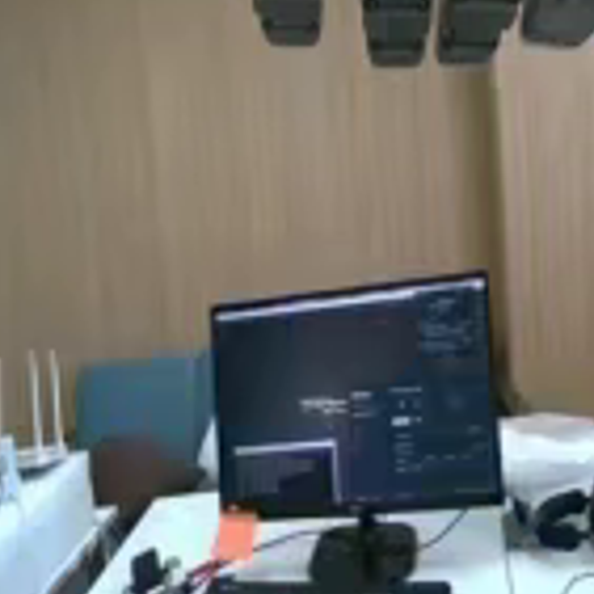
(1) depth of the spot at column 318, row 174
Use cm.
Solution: Roughly 281.6 cm.
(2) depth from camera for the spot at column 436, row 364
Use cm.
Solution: The spot at column 436, row 364 sits about 106.8 cm away.
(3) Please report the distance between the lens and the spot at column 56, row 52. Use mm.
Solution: It's 2959 mm away.
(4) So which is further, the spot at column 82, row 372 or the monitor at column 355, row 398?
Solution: The spot at column 82, row 372 is the farther one.
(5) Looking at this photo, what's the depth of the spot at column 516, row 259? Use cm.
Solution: The spot at column 516, row 259 sits about 254.7 cm away.
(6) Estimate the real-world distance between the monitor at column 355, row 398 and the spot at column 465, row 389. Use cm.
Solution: My estimate is 20.7 cm.
